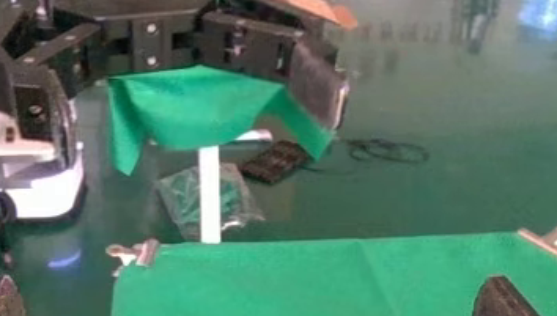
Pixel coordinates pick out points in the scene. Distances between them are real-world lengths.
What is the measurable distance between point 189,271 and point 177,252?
46 mm

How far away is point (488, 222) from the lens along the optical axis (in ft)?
7.200

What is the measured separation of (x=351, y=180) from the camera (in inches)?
94.51

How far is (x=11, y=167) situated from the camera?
1.952 meters

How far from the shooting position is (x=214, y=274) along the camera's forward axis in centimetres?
81.7

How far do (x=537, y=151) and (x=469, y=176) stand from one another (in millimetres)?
357

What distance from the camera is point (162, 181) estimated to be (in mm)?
2223

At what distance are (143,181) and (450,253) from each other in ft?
5.091

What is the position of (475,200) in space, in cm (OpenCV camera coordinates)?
(63.1, 14.5, 230.6)

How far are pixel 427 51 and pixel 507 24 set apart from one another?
68.1cm

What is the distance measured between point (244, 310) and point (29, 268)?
4.089ft

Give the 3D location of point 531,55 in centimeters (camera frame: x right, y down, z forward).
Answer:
(120.0, -47.6, 355.2)

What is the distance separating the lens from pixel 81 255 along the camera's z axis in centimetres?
187.7

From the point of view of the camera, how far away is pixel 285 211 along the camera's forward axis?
217.8cm

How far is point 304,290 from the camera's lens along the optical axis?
79.5 centimetres

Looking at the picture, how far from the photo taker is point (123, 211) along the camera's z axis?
210.7cm

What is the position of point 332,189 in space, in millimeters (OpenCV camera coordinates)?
(174, 110, 2330)

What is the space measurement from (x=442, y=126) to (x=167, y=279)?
215.3cm
